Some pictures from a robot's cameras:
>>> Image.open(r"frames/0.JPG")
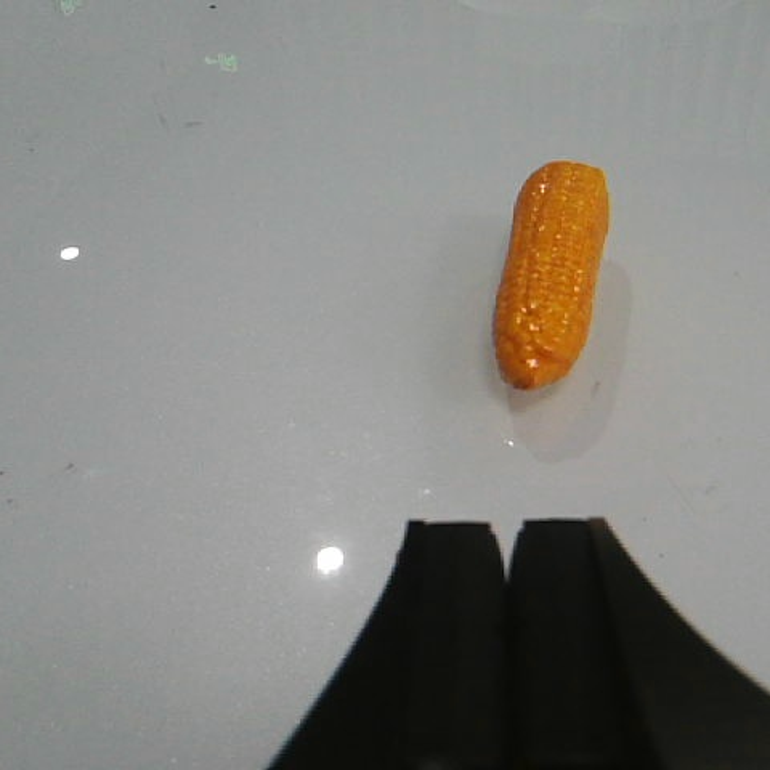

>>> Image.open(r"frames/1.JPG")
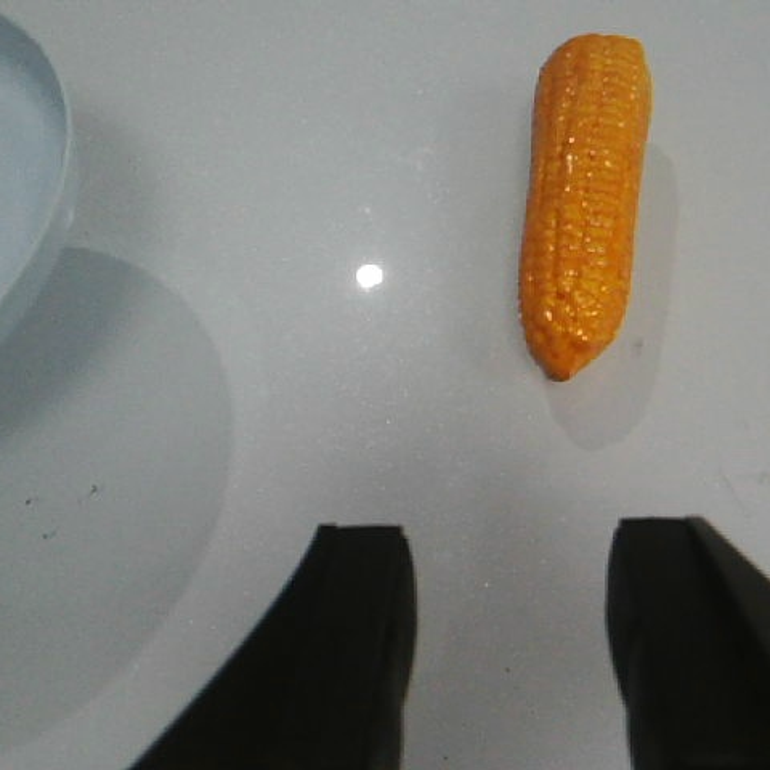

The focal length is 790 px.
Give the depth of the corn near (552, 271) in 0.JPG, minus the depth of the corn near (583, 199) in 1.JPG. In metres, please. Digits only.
0.04

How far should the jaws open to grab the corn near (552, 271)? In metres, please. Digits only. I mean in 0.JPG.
0.04

